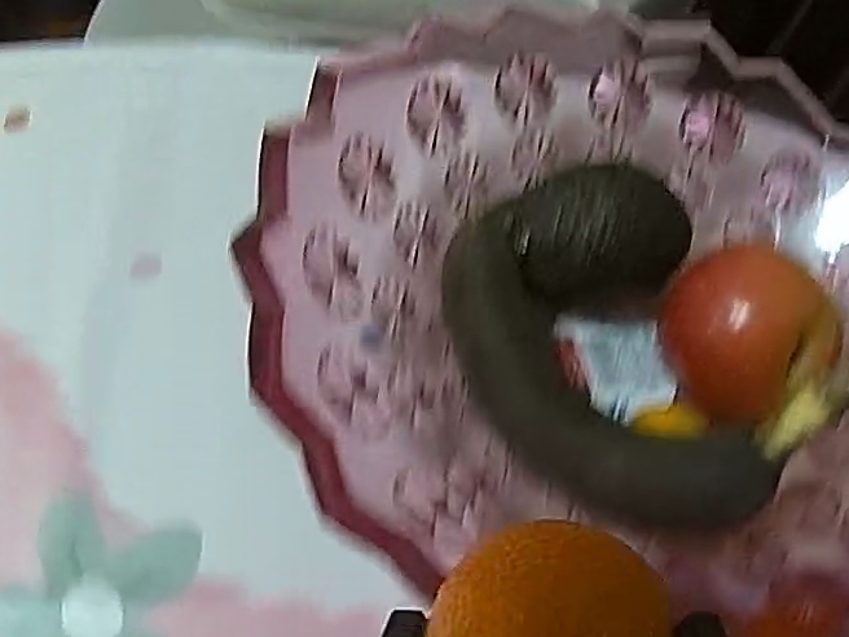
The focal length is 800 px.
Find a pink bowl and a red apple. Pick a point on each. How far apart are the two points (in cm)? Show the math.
Pink bowl: pixel (419, 132), depth ≈ 27.6 cm
Red apple: pixel (743, 320), depth ≈ 26.3 cm
Difference across the image ≈ 13.4 cm
Depth difference = 27.6 - 26.3 = 1.3 cm
Straight-line distance = sqrt(difference across the image^2 + depth difference^2) = sqrt(13.4^2 + 1.3^2) = 13.5 cm
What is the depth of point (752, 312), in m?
0.26
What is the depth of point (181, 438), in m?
0.25
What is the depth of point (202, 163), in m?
0.29
